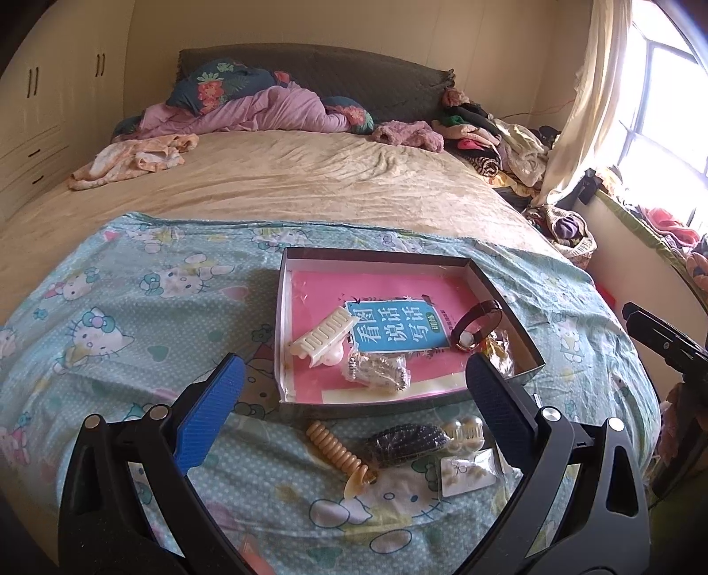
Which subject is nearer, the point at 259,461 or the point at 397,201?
the point at 259,461

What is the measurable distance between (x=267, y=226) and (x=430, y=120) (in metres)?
1.887

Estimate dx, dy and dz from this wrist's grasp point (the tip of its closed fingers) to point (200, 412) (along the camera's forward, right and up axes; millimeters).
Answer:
(-61, -48, -7)

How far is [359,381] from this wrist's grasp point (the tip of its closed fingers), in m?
0.132

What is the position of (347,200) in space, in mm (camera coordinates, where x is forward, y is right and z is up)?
(614, -13, 189)

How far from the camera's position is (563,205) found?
1.463m

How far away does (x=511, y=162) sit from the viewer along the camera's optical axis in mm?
1470

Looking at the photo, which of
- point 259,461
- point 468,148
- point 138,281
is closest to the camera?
point 259,461

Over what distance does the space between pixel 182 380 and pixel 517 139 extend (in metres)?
2.136

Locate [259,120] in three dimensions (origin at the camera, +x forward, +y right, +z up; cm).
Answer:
(118.3, -49.1, 84.0)

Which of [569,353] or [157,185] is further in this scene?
[157,185]

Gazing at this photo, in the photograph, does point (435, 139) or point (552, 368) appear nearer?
point (552, 368)

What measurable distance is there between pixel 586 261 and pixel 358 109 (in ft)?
5.329

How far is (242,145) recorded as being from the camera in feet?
3.077

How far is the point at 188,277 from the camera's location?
12.79 inches

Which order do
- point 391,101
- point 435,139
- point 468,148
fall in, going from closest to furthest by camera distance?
point 435,139 → point 468,148 → point 391,101

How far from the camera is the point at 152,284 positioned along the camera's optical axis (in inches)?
11.77

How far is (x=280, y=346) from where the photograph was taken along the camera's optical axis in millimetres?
252

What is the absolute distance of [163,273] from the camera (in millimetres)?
320

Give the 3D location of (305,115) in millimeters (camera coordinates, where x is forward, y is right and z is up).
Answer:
(1232, -250, 880)

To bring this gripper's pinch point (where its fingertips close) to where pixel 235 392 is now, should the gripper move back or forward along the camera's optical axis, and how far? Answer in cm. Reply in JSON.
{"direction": "back", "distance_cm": 3.5}

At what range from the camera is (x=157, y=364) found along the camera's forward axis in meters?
0.222

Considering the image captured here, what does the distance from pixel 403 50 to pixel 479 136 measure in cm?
101.6

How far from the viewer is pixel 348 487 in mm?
171

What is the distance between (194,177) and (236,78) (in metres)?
0.854

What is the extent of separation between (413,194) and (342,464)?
709 millimetres

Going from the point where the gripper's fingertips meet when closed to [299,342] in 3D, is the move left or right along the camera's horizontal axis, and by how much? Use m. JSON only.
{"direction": "left", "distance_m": 0.048}
